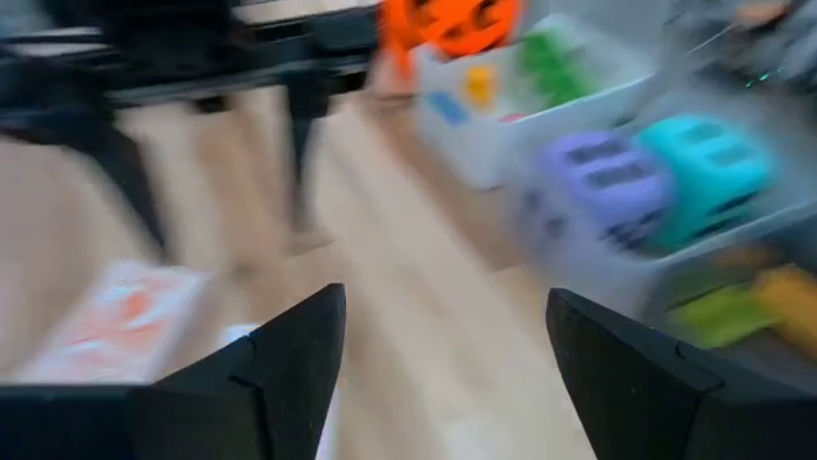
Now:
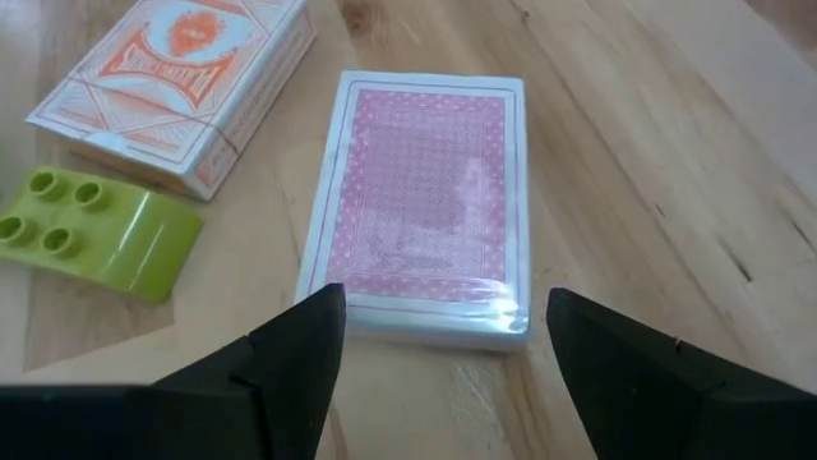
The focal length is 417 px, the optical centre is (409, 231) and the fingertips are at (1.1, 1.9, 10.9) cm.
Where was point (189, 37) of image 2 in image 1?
[129, 311]
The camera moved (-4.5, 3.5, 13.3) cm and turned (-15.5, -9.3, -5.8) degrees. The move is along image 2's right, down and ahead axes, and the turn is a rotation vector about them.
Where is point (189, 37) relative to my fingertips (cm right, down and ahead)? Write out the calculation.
In image 1: (129, 311)
Lens distortion: small
Without the rotation = (129, 311) rotated by (15.5, 9.3, 5.8) degrees = (219, 172)
Shift in y = 172 - 37 = 135 px
Pixels from centre = 172 - 231 = -59 px
Depth = (focal length * move down - pixels from centre * move ahead) / shift = (417 * 3.5 - (-59) * 13.3) / 135 = (1459.5 - (-784.7)) / 135 = 2244.2 / 135 = 16.6 cm
Right of the camera = (x - centre x) * depth / focal length = (189 - 409) * 16.6 / 417 = -8.8 cm
Down from the camera = (y - centre y) * depth / focal length = (37 - 231) * 16.6 / 417 = -7.7 cm
Offset = (right, down, depth) - fingertips = (-8.8, -7.7, 16.6) - (1.1, 1.9, 10.9) = (-9.9, -9.6, 5.7) cm
Between the fingers? no
